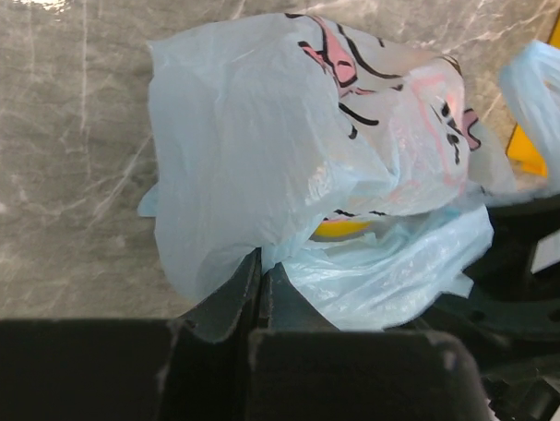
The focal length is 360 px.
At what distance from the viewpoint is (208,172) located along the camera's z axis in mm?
157

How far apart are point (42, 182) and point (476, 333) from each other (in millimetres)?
238

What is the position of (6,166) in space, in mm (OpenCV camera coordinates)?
(-141, -23, 184)

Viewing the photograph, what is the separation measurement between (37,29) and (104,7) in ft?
0.111

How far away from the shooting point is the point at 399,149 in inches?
6.47

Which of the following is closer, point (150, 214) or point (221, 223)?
point (221, 223)

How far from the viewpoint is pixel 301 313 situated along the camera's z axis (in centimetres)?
8.4

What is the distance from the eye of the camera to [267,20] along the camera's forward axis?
0.600ft

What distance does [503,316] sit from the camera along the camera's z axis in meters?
0.159

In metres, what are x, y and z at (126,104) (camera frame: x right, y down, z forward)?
(-0.087, -0.060, 0.205)

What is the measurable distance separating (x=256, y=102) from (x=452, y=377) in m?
0.136

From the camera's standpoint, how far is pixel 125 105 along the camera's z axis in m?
0.205

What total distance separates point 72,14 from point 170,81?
6.3 cm

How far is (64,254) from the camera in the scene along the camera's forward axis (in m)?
0.213

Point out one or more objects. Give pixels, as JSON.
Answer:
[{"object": "yellow fruit", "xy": [341, 229]}]

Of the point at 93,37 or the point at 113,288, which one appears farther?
the point at 113,288

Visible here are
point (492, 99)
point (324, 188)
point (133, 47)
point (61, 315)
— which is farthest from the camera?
point (492, 99)

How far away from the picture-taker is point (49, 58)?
18.0 cm
